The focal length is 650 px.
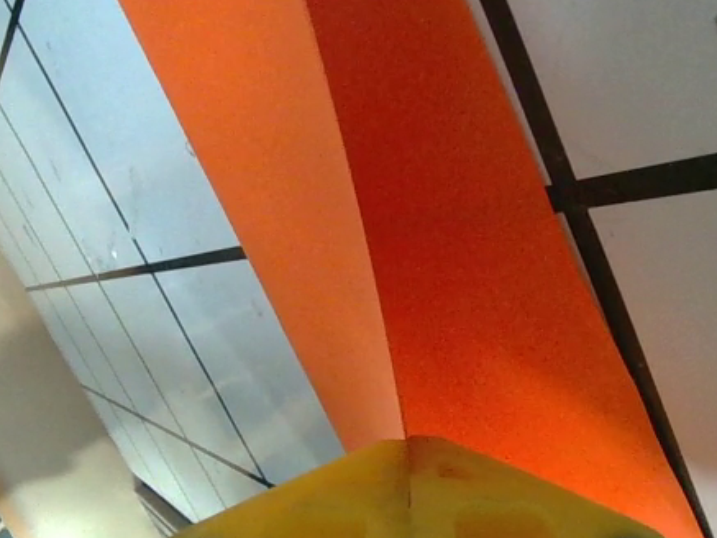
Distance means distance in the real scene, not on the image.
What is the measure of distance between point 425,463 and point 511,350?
0.065ft

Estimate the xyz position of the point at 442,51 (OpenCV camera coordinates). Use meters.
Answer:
(0.011, -0.028, 0.081)

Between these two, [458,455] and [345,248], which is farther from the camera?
[345,248]

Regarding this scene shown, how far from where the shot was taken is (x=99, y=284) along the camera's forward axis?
338mm

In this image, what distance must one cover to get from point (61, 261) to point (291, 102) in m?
0.322

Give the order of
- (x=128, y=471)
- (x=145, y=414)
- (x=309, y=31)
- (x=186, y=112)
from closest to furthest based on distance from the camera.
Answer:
(x=309, y=31), (x=186, y=112), (x=145, y=414), (x=128, y=471)

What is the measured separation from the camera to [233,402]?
25.2 centimetres

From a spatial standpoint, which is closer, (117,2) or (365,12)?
(365,12)

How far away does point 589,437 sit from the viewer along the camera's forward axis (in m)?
0.090

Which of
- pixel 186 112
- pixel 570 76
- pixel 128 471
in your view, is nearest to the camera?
pixel 570 76

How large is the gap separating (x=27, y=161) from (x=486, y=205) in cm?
30.9

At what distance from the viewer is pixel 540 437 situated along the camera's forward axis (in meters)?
0.093

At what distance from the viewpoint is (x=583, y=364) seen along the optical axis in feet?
0.287

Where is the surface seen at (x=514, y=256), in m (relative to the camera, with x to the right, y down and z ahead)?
(0.021, -0.002, 0.086)

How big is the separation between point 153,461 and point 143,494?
18.9cm

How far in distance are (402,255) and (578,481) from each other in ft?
0.135

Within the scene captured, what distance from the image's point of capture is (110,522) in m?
0.687

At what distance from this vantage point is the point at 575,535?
6.4cm

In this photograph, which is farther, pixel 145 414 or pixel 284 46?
pixel 145 414

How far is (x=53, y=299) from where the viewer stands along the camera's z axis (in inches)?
19.38

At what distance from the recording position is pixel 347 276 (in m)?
0.131

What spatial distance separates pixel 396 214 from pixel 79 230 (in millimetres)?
262

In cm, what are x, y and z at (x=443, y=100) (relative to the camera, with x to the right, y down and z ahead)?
(1.1, -2.2, 8.2)
